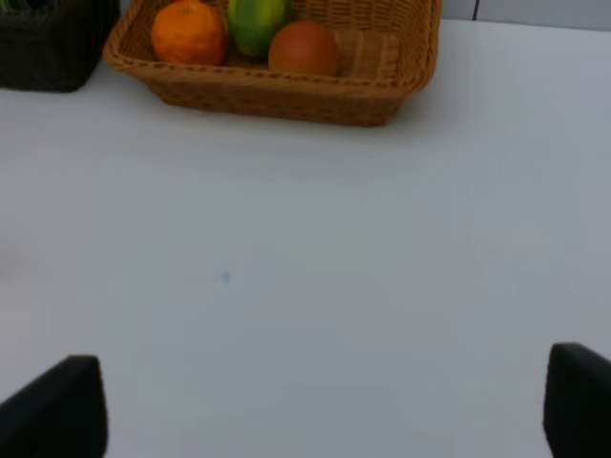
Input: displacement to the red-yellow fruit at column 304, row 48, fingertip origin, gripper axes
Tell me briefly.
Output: 0.2 in to the left, 1.2 in up and 17.0 in forward in the gripper frame.
